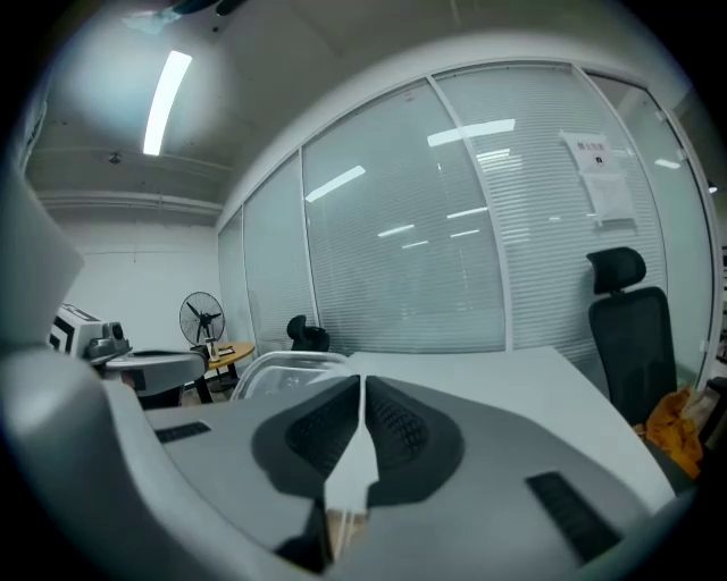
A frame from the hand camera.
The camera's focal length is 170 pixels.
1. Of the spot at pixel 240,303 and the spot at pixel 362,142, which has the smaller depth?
the spot at pixel 362,142
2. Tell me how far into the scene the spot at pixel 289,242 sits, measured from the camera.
~124.5 centimetres
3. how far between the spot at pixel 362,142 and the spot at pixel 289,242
~88.3 centimetres
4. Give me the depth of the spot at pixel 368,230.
~91.7 centimetres
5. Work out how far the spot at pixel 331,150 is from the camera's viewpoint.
~100.1 centimetres
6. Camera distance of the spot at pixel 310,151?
~109.6 centimetres
